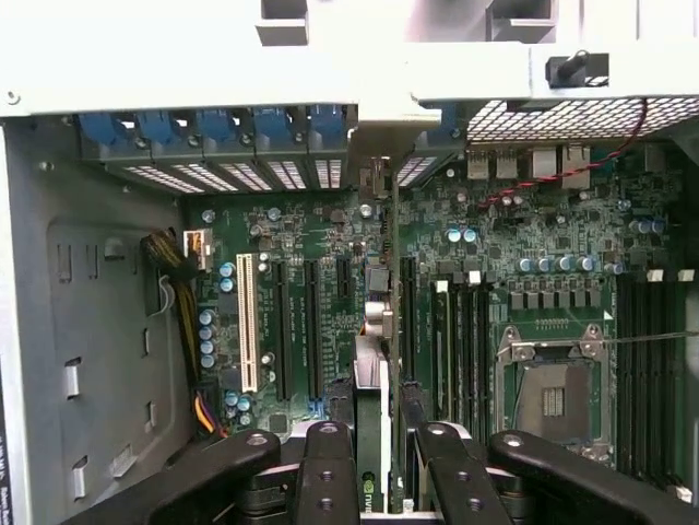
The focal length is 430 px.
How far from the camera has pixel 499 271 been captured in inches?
10.98

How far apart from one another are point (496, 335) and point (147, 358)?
20.9 centimetres

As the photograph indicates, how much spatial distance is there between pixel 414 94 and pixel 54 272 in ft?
0.443

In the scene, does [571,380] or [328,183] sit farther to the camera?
[571,380]

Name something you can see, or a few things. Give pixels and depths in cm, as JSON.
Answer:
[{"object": "gpu", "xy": [376, 362], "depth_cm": 14.3}, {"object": "blue slot clips", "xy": [217, 126], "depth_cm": 15.4}, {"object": "empty processor socket", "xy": [551, 389], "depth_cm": 28.2}]

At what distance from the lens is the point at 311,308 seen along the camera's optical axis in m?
0.271

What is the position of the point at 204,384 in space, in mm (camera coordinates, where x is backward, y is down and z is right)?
(-261, 71, -88)

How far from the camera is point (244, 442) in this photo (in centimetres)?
9.9

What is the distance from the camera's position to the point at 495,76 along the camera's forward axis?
127mm

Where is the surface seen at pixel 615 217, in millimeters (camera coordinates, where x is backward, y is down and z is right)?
(-280, -33, 176)

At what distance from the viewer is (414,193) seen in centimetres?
27.6

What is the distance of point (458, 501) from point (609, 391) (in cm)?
26.4

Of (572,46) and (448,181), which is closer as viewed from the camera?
(572,46)

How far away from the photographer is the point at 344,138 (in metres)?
0.166

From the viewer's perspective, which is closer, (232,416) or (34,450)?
(34,450)

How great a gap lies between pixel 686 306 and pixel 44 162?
364mm

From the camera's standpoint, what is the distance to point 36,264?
14.0 cm

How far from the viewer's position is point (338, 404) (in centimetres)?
13.2
